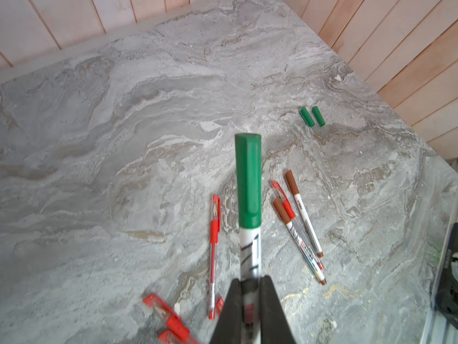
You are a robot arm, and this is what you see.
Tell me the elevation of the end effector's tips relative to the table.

18.4 cm.

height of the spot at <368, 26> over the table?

5.4 cm.

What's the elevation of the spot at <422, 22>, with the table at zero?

12.0 cm.

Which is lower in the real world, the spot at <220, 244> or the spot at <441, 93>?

The spot at <220, 244>.

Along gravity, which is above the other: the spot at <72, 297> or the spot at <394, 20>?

The spot at <394, 20>.

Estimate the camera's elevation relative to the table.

28.7 cm.

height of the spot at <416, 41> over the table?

9.2 cm.

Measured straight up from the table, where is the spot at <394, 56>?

4.7 cm.

